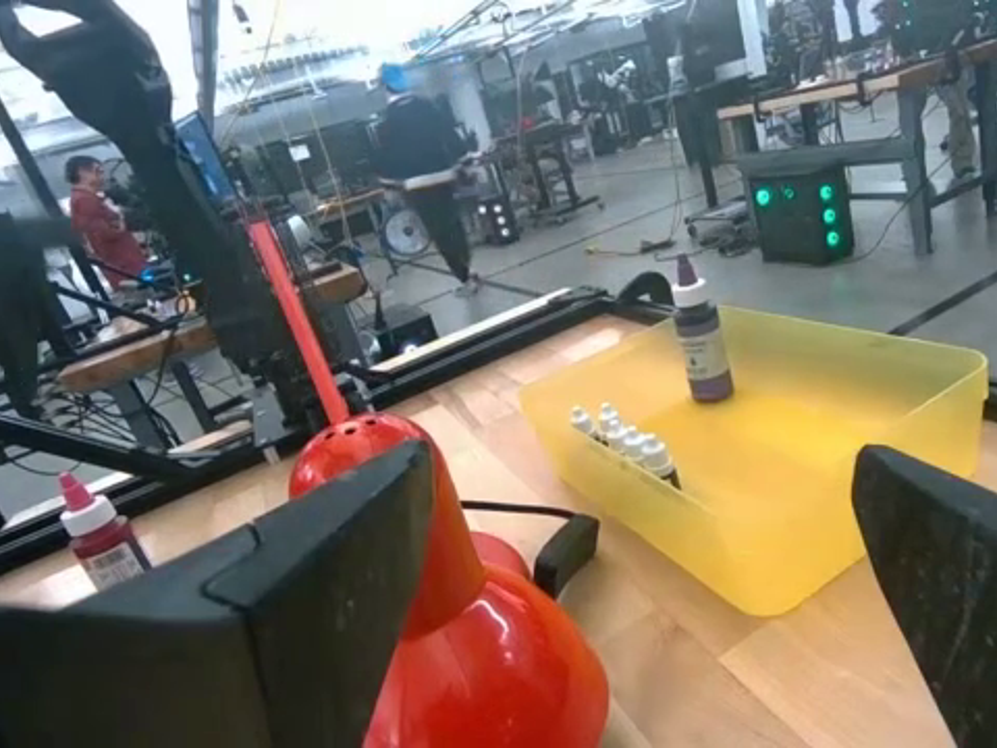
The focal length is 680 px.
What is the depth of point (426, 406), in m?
0.737
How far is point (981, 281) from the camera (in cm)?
260.9
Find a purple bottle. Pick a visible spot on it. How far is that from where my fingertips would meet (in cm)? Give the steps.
Where the fingertips would meet: at (650, 491), depth ≈ 10.9 cm
Purple bottle: at (701, 331), depth ≈ 51.9 cm
Ahead = object depth − fingertip depth = 51.9 − 10.9 = 41.0 cm
Right of the fingertips ≈ 7.9 cm
Down from the fingertips ≈ -5.3 cm
Straight-line distance = √(ahead² + right² + down²) = √(41.0² + 7.9² + (-5.3)²) = 42.1 cm
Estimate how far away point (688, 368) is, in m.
0.536
